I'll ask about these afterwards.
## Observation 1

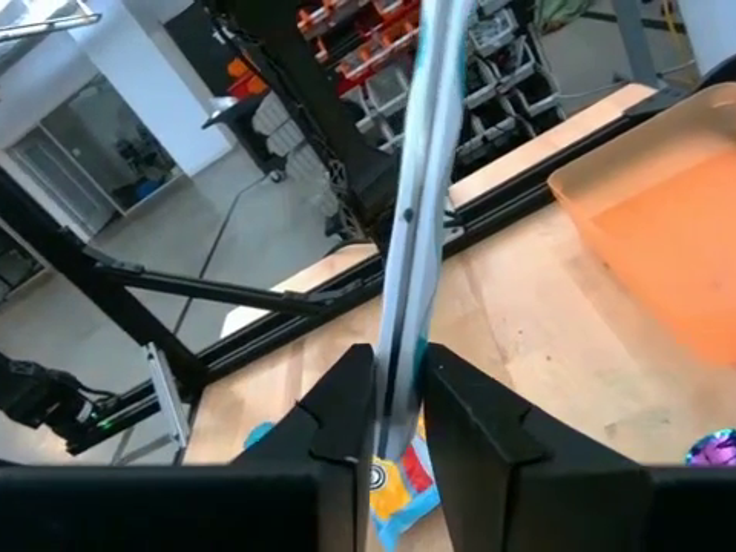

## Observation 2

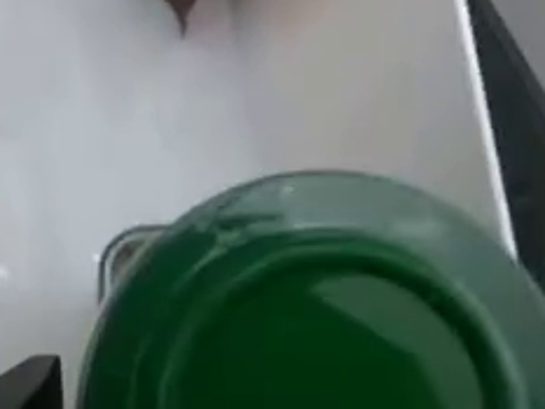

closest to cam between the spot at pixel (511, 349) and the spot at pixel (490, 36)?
spot at pixel (511, 349)
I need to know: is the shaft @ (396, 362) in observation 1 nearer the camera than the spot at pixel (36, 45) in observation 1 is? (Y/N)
Y
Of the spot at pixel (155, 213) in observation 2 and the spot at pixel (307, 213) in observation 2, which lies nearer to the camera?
spot at pixel (307, 213) in observation 2
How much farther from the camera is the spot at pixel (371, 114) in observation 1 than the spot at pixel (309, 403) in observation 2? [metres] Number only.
2.04
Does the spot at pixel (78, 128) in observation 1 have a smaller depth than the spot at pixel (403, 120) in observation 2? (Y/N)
N
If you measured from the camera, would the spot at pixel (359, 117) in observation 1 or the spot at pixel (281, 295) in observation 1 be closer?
spot at pixel (281, 295) in observation 1
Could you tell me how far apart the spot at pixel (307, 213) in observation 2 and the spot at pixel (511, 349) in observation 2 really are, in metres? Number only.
0.02
